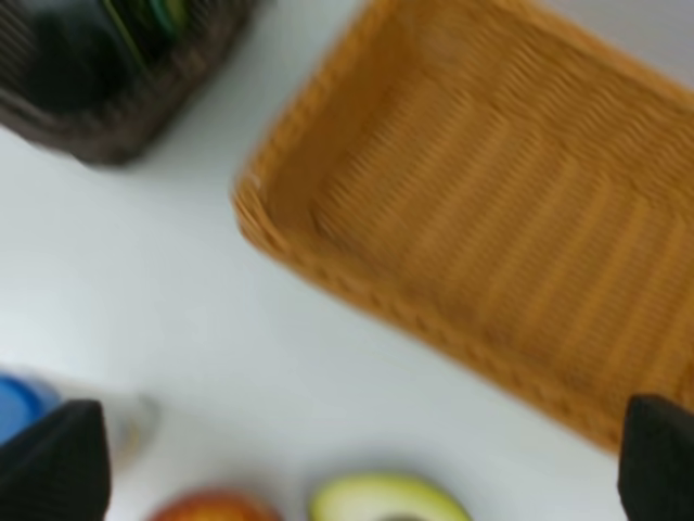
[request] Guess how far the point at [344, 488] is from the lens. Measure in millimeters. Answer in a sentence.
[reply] The estimated depth of the point at [344, 488] from the camera is 346 mm.
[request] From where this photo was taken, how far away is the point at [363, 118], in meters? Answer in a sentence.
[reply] The z-distance from the camera to the point at [363, 118] is 0.39 m.
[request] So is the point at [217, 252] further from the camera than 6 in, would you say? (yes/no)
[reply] yes
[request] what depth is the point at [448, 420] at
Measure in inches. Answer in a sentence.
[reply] From the viewpoint of this photo, the point at [448, 420] is 14 in away.
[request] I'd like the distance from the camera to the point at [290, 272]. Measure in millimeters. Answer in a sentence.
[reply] From the lens, the point at [290, 272] is about 379 mm away.
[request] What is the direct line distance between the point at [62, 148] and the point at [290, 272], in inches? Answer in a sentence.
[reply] The real-world distance between the point at [62, 148] and the point at [290, 272] is approximately 5 in.
